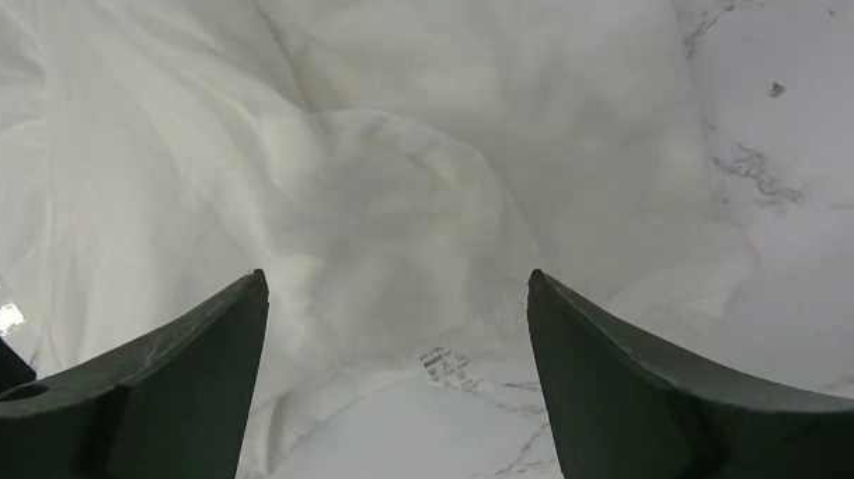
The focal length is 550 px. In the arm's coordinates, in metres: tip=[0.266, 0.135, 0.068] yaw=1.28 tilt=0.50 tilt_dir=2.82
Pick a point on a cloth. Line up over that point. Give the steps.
Cloth: at (403, 94)
Where the gripper would land: (393, 213)
Gap right in the picture ≈ 0.004 m
Gap up in the picture ≈ 0.043 m
Picture right, in the arm's axes = (cos(yaw), sin(yaw)) = (cos(1.28), sin(1.28)) = (0.287, 0.958)
Picture up, in the arm's axes = (-sin(yaw), cos(yaw)) = (-0.958, 0.287)
Move = gap right × picture right + gap up × picture up = 0.004 × (0.287, 0.958) + 0.043 × (-0.958, 0.287) = (-0.040, 0.016) m
New position = tip + move = (0.266, 0.135) + (-0.040, 0.016) = (0.226, 0.151) m
Length of the move = √((-0.040)² + 0.016²) = 0.043 m
Lined up to begin with (within 0.02 m)? 0.043 ≥ 0.02, so no
